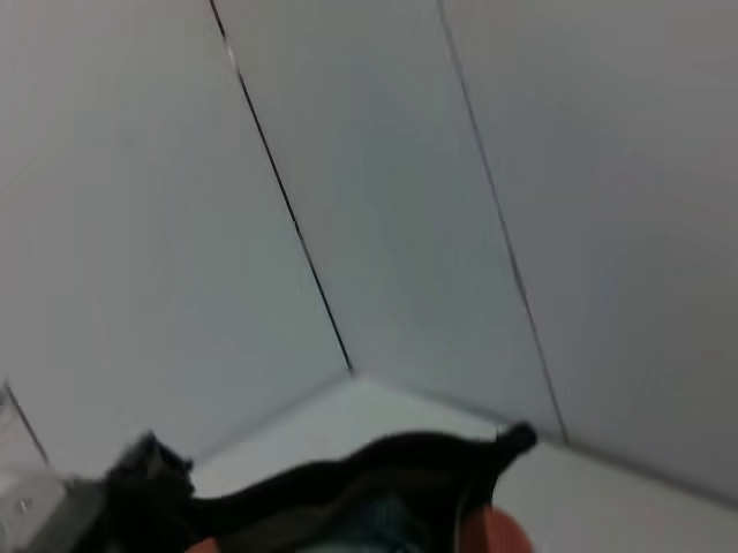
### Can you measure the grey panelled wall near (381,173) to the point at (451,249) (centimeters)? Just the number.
11.6

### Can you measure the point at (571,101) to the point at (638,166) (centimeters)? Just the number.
6.7

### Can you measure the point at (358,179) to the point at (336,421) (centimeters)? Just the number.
35.4

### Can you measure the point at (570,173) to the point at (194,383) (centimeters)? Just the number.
56.2

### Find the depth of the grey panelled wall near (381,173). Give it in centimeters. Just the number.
72.6

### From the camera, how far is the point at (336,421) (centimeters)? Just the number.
94.6

